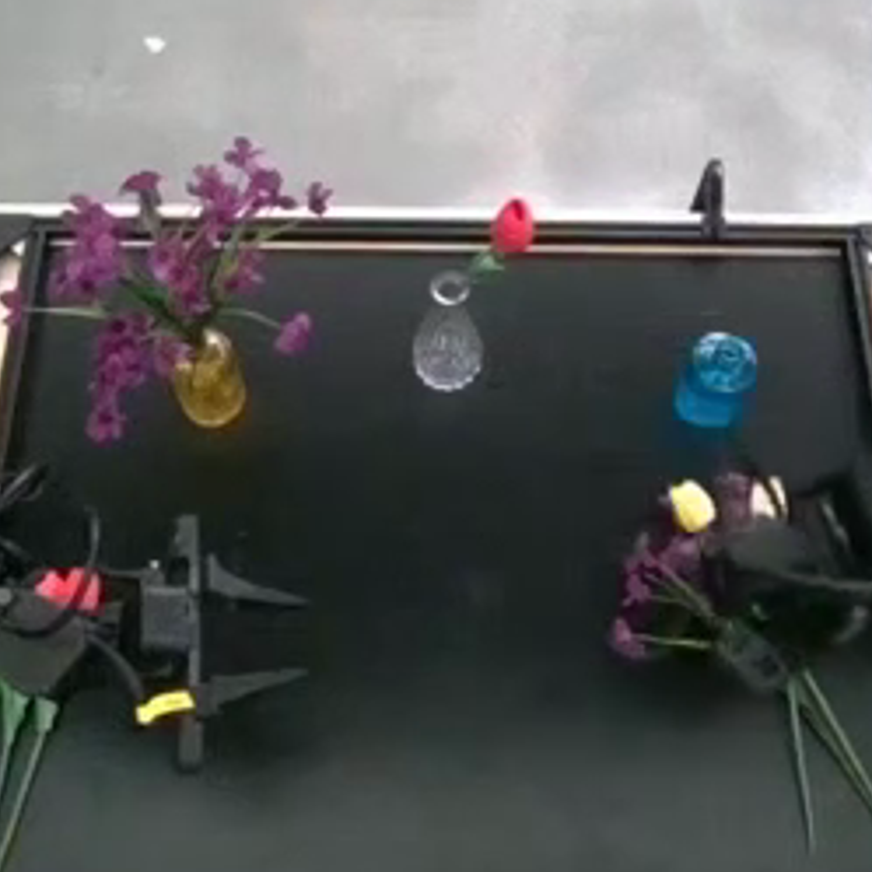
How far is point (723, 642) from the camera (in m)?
0.870
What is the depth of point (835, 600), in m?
0.831
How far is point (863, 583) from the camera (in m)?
0.758
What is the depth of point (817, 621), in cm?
85.9
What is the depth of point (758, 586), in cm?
78.6
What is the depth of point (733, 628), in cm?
87.7
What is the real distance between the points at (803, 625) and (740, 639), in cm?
5.0
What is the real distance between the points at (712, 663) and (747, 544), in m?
0.143
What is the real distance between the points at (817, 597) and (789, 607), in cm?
3.8
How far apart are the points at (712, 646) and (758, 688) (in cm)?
4.5
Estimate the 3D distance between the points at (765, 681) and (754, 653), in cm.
2.2
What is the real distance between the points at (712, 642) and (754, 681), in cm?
4.2
